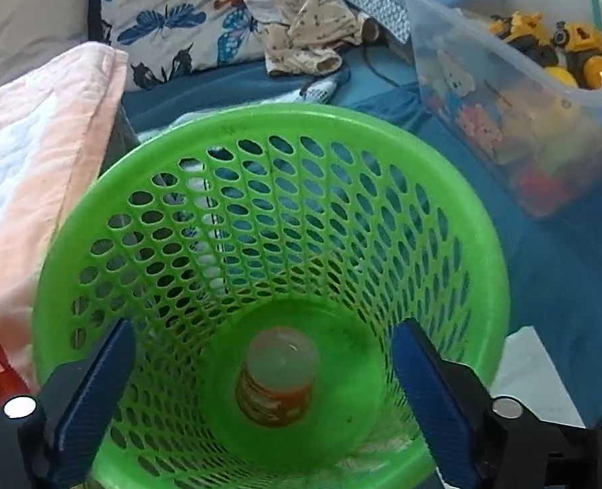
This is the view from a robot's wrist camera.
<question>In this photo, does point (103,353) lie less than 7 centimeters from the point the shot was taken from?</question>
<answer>No.</answer>
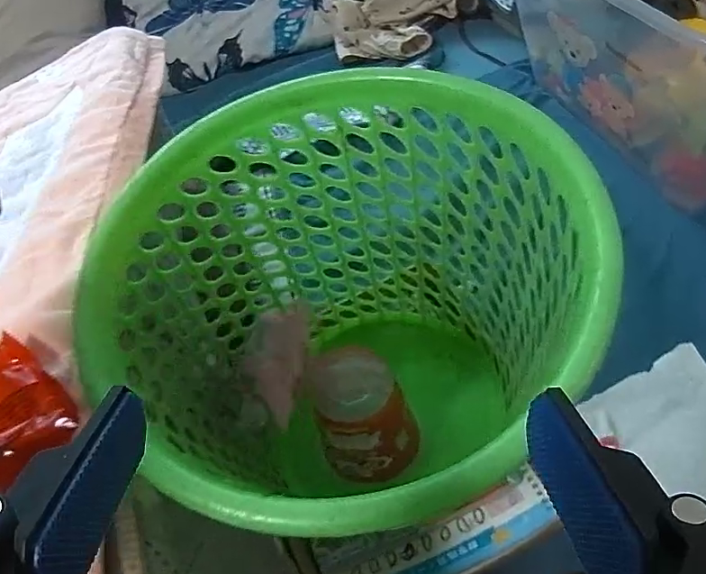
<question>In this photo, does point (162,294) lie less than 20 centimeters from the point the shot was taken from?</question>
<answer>No.</answer>
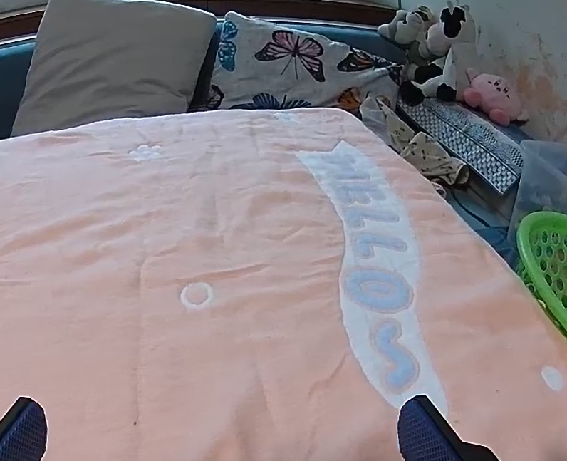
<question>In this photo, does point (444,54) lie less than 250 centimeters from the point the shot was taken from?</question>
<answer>Yes.</answer>
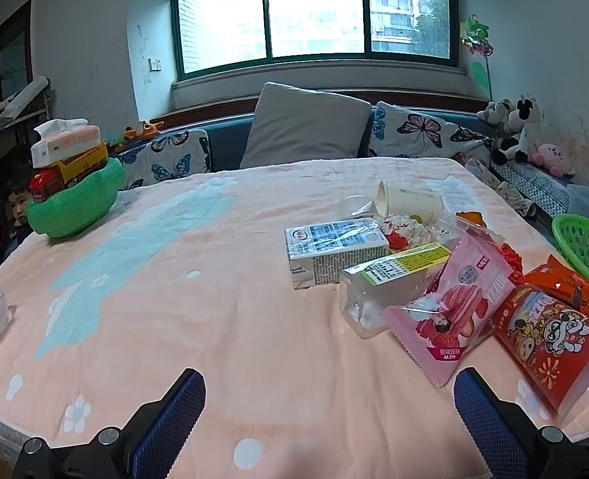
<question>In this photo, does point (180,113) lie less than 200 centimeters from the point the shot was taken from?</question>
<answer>Yes.</answer>
